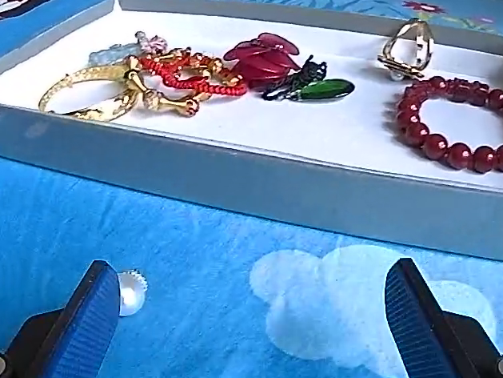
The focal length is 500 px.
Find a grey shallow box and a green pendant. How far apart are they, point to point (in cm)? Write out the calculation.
Grey shallow box: at (460, 213), depth ≈ 15.6 cm
Green pendant: at (336, 86), depth ≈ 25.9 cm
Offset in the image plane ≈ 6.0 cm
Depth offset = 25.9 - 15.6 = 10.3 cm
Distance = √(offset in the image plane² + depth offset²) = √(6.0² + 10.3²) = 11.9 cm
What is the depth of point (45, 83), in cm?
27.5
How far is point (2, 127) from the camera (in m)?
0.21
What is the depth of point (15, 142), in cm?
21.0
